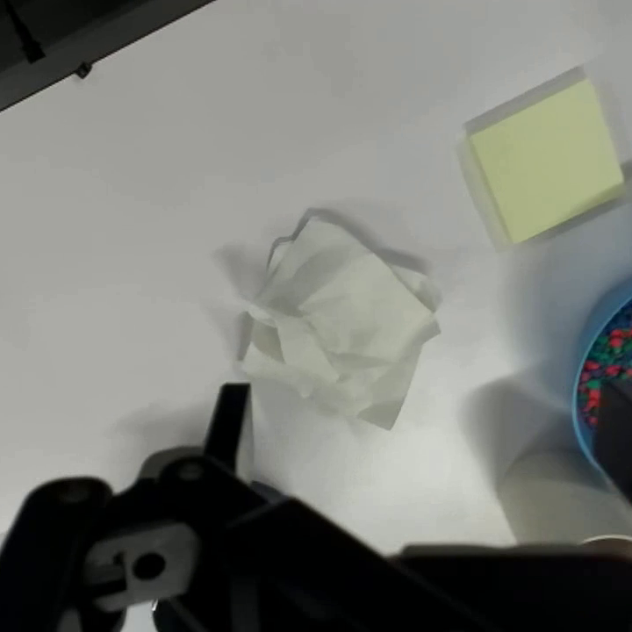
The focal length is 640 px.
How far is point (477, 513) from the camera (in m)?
0.532
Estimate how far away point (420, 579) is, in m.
0.081
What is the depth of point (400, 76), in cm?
39.9
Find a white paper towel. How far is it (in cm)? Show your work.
Position in the image: (343, 305)
Opposite edges: (264, 286), (416, 360)
Size in pixels = √((416 − 264)² + (360 − 286)²) = 169 px
Actual size ≈ 12.3 cm
Depth = focal length × actual size / size in pixels = 640 × 12.3 / 169 = 46.6 cm
